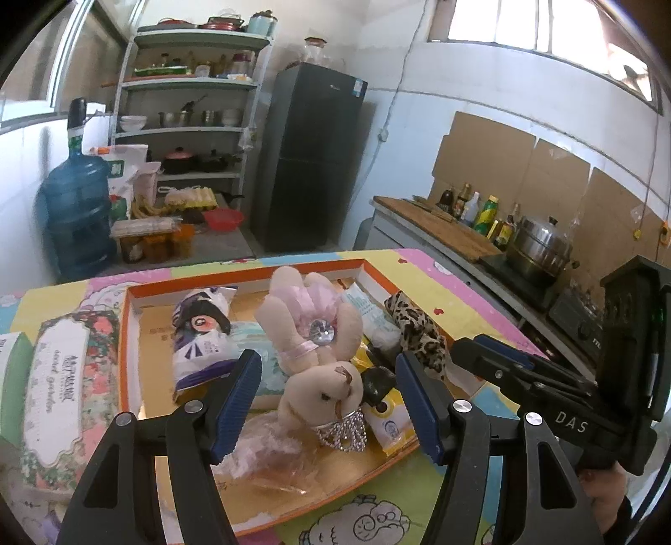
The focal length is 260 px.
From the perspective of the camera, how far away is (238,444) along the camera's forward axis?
4.76 inches

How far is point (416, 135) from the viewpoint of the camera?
148.2cm

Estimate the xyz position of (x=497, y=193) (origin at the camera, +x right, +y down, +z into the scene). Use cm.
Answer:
(88.6, -49.6, 110.9)

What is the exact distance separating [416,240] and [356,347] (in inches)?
37.50

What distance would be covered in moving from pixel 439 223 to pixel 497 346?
3.327 feet

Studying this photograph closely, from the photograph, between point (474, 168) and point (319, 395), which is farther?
point (474, 168)

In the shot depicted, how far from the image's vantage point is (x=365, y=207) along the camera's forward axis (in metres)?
2.03

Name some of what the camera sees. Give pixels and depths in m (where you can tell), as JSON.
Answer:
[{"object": "floral package", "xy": [55, 377]}, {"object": "purple-white snack bag", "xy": [201, 336], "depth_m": 0.163}, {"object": "beige plush rabbit", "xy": [319, 348], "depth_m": 0.147}, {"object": "orange-rimmed cardboard box", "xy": [126, 336], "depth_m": 0.166}, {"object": "pot", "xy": [541, 247], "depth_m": 0.671}]

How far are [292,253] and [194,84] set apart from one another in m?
1.61

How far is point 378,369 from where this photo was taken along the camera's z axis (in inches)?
7.18

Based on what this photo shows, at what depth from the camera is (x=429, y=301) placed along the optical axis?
36.7cm

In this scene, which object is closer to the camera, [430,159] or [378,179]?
[430,159]

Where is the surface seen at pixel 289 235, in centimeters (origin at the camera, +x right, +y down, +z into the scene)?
(-33.0, -40.7, 202.5)

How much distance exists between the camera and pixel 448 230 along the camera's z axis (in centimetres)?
100.8

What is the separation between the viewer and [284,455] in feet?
0.39

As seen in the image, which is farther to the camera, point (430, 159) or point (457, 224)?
point (430, 159)

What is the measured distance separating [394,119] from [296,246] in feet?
4.28

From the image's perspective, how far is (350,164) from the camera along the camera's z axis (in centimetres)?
191.6
